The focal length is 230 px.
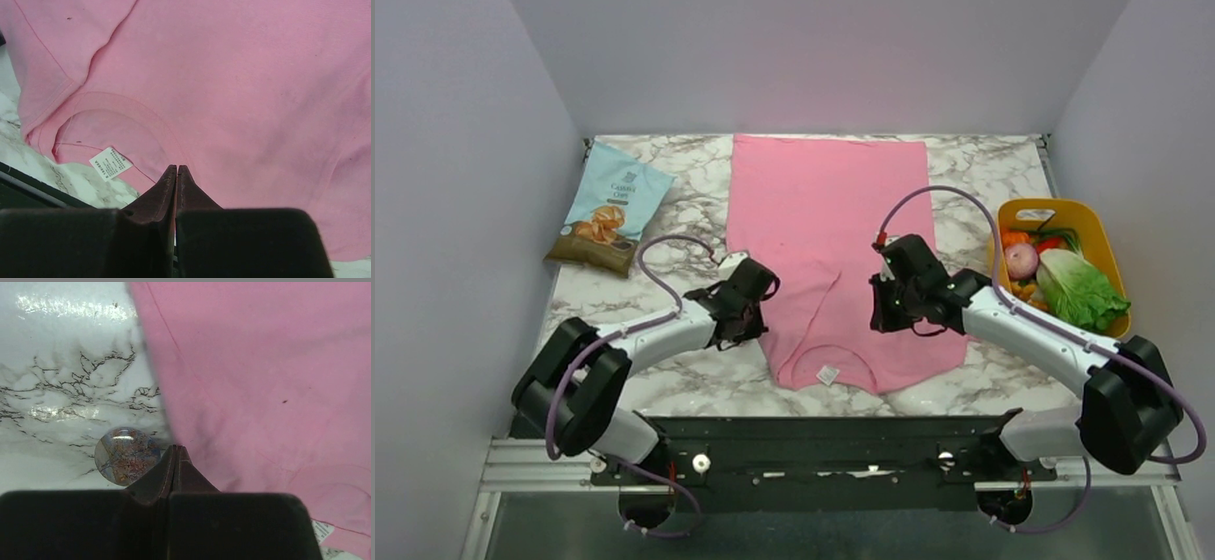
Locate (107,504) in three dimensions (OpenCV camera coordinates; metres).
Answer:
(-0.011, 0.012, 0.033)

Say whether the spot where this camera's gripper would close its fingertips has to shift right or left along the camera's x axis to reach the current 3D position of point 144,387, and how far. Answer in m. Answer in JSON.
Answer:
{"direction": "left", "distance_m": 0.020}

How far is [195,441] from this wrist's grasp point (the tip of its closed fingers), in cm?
1.5

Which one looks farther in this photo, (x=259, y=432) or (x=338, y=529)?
(x=338, y=529)

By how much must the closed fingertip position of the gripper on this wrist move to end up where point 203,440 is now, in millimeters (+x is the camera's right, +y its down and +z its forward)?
(18, -7, 5)

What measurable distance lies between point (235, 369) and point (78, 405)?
10.0cm

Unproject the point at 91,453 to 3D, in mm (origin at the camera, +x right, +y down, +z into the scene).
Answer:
(-63, 20, 150)

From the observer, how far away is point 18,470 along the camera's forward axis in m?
0.144

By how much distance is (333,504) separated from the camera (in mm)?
208

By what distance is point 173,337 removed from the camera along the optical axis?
132mm

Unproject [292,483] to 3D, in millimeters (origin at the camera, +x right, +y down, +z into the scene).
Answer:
(87, 49, 186)

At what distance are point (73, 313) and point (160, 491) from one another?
107 mm

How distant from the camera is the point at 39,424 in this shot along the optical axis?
0.137 meters

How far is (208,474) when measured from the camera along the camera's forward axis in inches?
6.41

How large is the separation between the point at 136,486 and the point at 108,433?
0.238 feet

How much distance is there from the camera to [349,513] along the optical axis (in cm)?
21.7

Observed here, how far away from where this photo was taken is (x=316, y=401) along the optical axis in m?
0.166

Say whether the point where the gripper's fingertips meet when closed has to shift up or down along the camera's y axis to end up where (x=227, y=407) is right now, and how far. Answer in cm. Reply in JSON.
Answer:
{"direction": "up", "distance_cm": 3.0}

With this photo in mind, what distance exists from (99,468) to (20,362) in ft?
0.255

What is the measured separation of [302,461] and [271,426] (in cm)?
4.5

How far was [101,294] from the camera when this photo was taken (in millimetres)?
120

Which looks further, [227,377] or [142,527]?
[227,377]

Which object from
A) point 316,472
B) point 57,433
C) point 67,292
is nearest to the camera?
point 67,292

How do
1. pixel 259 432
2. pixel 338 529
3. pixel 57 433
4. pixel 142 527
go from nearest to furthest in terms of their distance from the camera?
pixel 142 527 → pixel 57 433 → pixel 259 432 → pixel 338 529

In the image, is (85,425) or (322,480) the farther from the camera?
(322,480)

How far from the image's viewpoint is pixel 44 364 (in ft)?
0.415
